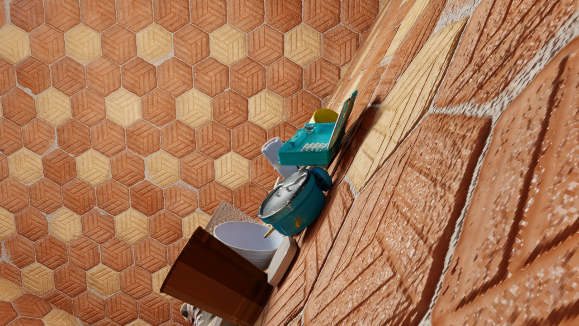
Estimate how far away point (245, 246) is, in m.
0.834
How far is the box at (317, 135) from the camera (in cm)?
80.3
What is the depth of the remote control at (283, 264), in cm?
73.3
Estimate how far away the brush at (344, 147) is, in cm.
80.0
